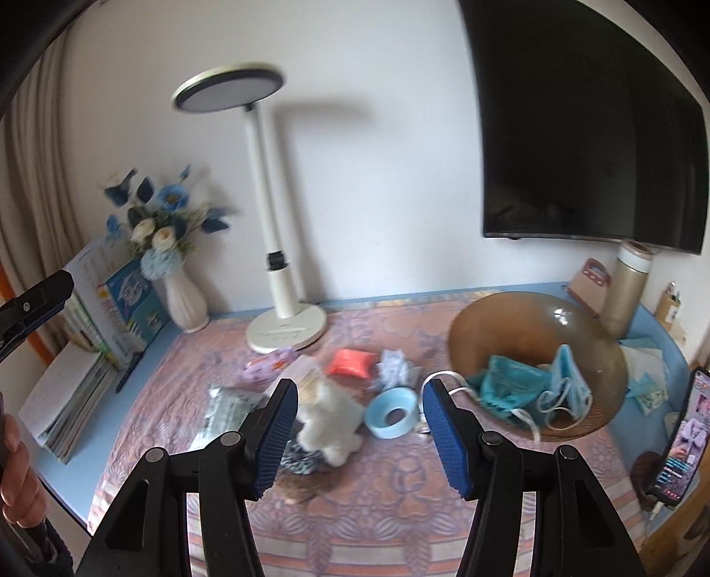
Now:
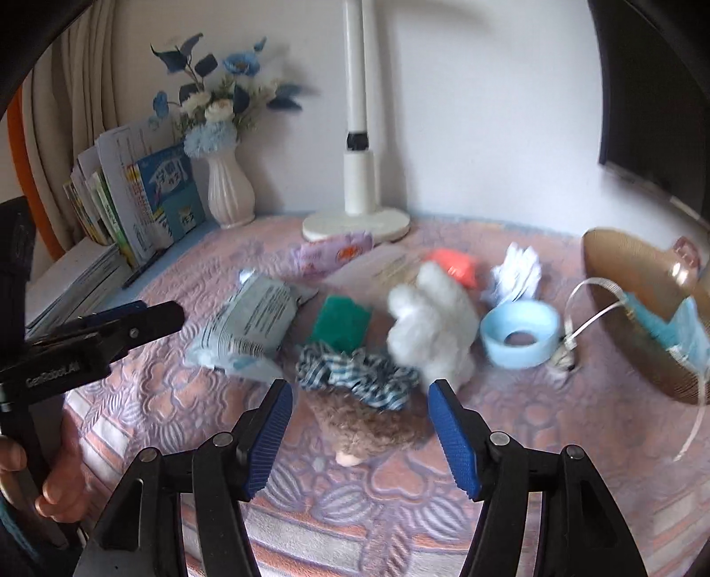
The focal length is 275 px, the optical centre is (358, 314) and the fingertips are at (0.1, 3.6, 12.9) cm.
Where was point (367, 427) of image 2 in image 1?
[295, 483]
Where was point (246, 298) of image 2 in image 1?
[219, 414]
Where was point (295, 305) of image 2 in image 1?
[251, 409]
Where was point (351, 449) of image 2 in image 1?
[289, 495]
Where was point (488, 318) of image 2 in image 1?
[373, 404]
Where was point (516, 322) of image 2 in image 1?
[394, 402]
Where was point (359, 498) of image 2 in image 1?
[301, 520]
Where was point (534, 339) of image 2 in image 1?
[403, 415]
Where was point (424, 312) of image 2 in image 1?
[316, 420]
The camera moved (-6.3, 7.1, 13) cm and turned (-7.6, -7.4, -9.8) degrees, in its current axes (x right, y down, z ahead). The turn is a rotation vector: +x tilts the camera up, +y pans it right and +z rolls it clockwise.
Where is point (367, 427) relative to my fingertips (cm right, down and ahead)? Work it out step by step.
Match in image 1: (295, 483)
Lens distortion: too large to triangulate
Estimated depth ≈ 13.4 cm
Right of the camera ≈ 0.5 cm
Down from the camera ≈ 5.8 cm
From the fingertips = (right, down, depth) − fingertips = (0.5, 5.8, 13.4) − (0.1, 3.6, 12.9) = (0.4, 2.2, 0.5) cm
Is that point where the fingertips would close? no
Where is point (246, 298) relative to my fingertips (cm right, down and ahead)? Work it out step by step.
Match in image 1: (219, 414)
Lens distortion: too large to triangulate
Estimated depth ≈ 21.5 cm
Right of the camera ≈ -9.3 cm
Down from the camera ≈ -1.3 cm
From the fingertips = (right, down, depth) − fingertips = (-9.3, -1.3, 21.5) − (0.1, 3.6, 12.9) = (-9.4, -4.9, 8.6) cm
Is that point where the fingertips would close? no
